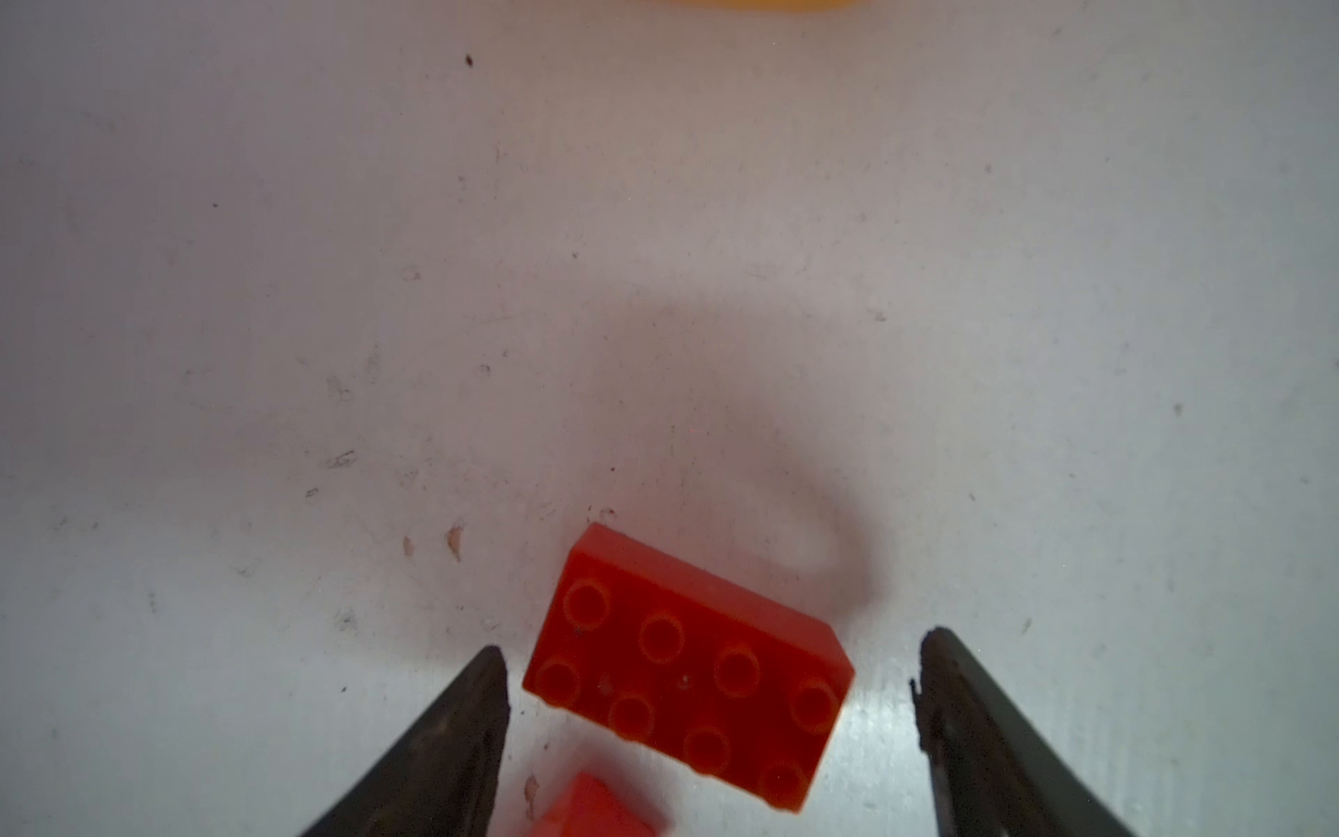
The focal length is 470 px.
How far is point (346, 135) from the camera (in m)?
0.117
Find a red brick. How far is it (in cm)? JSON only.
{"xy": [684, 653], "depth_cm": 9.6}
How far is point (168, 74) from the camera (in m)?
0.120
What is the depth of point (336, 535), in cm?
12.0
